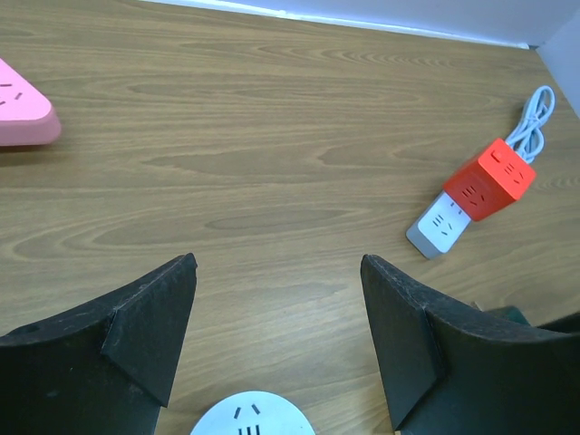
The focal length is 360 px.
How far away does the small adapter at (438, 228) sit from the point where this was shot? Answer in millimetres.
I'd say 391 millimetres.
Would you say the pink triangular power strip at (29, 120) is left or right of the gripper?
Should be left.
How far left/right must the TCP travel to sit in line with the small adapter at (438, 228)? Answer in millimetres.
For the small adapter at (438, 228): 167 millimetres to the right.
